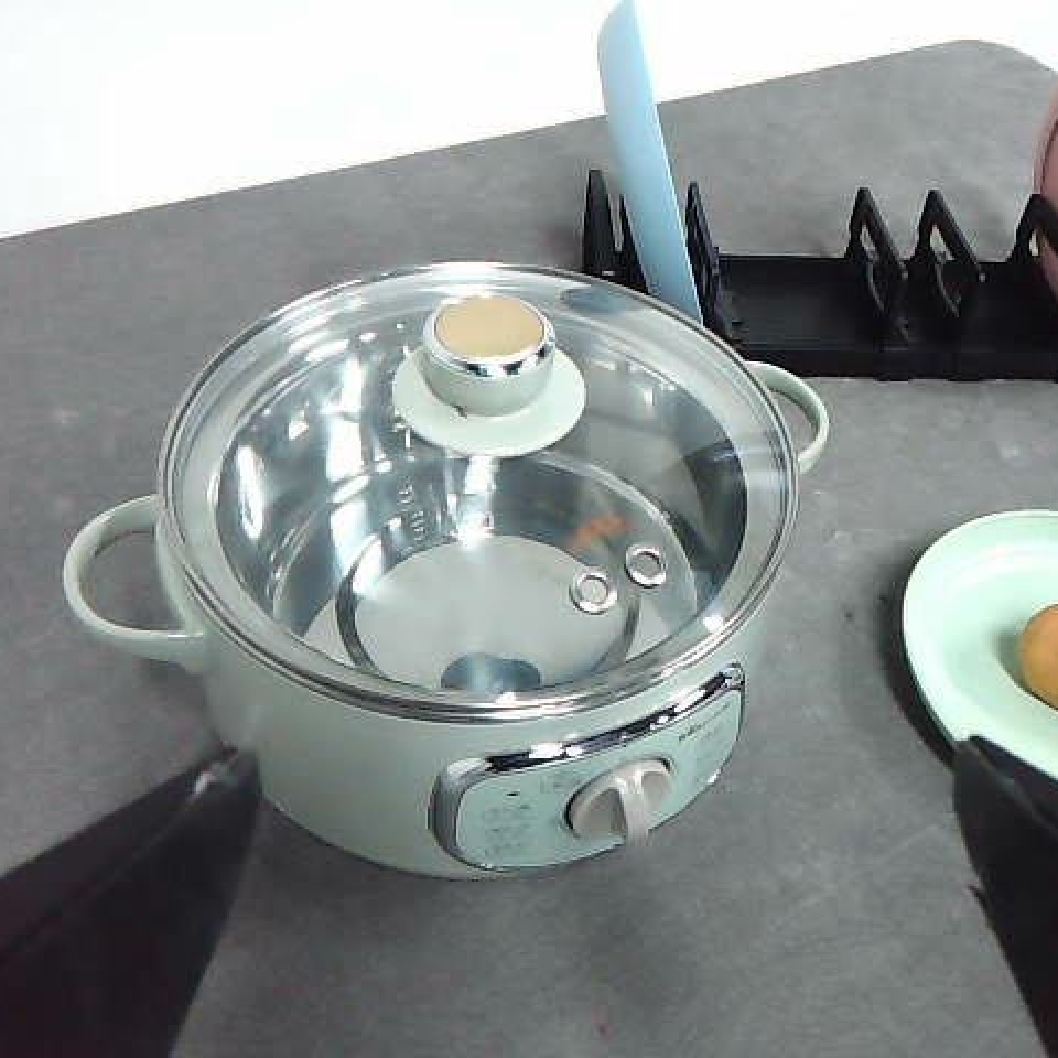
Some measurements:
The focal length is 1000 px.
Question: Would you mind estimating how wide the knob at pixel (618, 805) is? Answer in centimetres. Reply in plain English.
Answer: Width-wise, the knob at pixel (618, 805) comes in at 3.7 centimetres.

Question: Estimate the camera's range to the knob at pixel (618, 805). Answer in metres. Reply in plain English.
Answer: The knob at pixel (618, 805) sits 0.343 metres from the camera.

